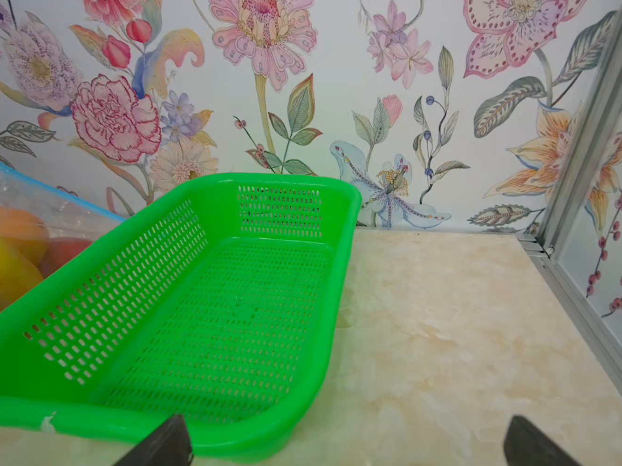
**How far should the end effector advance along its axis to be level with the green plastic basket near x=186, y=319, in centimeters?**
23.9 centimeters

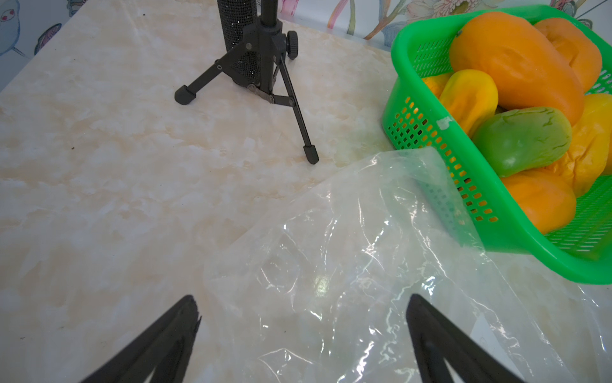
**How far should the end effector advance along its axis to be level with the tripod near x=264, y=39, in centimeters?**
16.5 centimeters

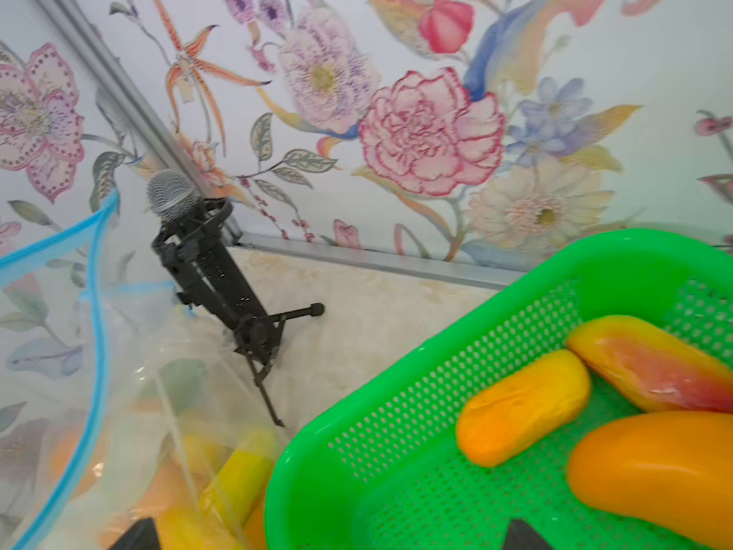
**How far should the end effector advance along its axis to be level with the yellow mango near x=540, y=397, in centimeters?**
19.3 centimeters

